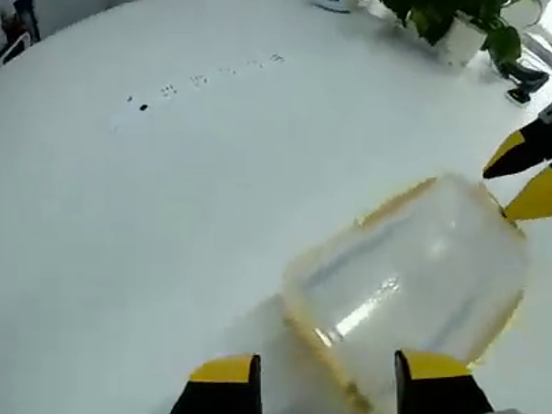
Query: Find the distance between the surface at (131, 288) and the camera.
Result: 20 cm.
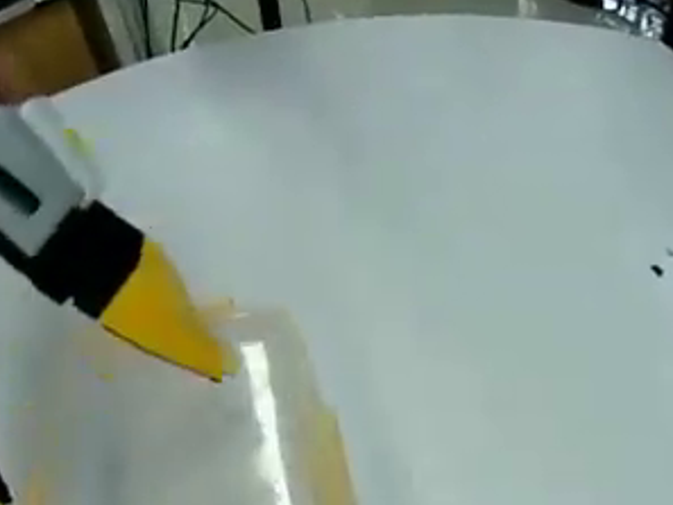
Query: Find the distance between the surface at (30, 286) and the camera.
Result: 29 cm.
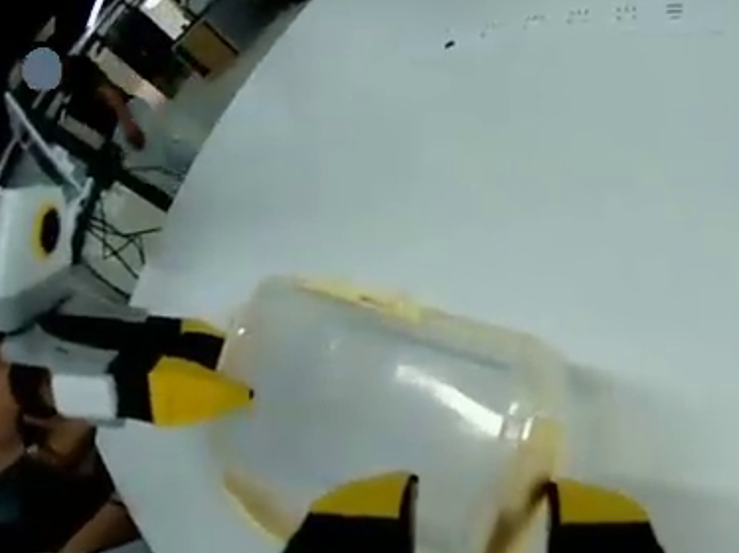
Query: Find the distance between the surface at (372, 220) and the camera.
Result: 30 cm.
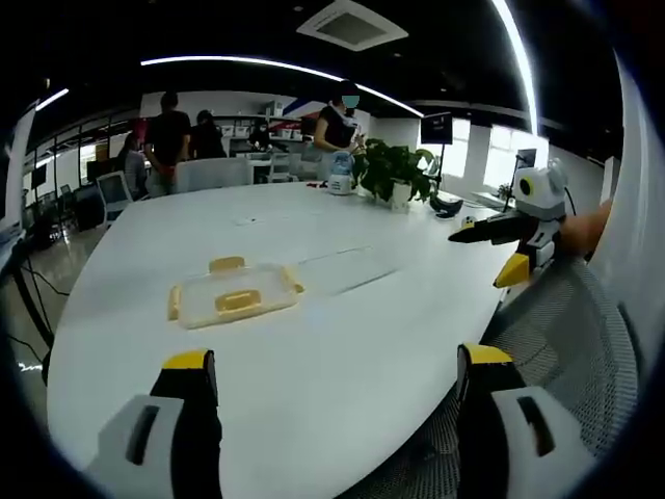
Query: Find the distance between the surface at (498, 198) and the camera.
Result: 344 cm.
